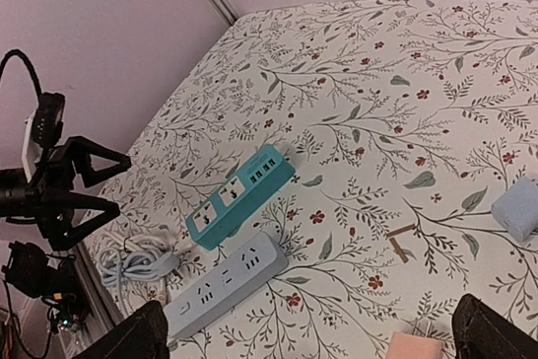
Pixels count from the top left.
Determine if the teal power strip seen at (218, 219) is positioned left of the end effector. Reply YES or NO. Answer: YES
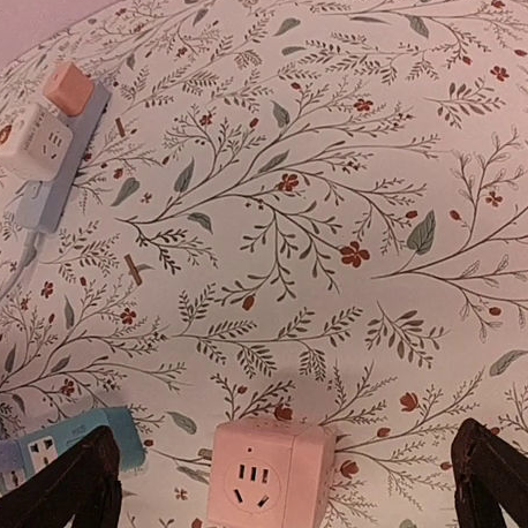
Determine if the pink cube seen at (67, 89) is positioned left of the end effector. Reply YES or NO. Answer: YES
